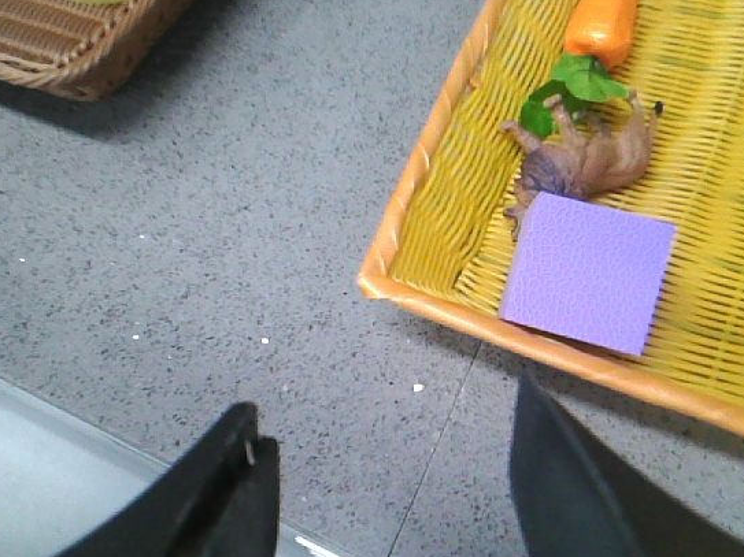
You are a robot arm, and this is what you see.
what sideways move puts the gripper in line with the toy carrot at (607, 4)?
A) 14 cm to the left B) 14 cm to the right
B
What depth does the camera see the toy carrot at (607, 4) at?
A) 20 cm B) 41 cm C) 87 cm D) 182 cm
B
Need the left-right offset of the small brown toy animal at (588, 163) wrt the fingertips.
A) 11 cm to the right B) 11 cm to the left
A
please estimate depth for the yellow wicker basket at (424, 257)
A) 60 cm B) 34 cm C) 106 cm
B
How far apart sideways are the gripper tips and the purple block at (588, 274), and in what direction?
A) 9 cm to the right B) 9 cm to the left
A
Estimate how much forward motion is left before the fingertips draw even with the purple block at (588, 274).
A) 18 cm B) 8 cm C) 2 cm D) 4 cm
A
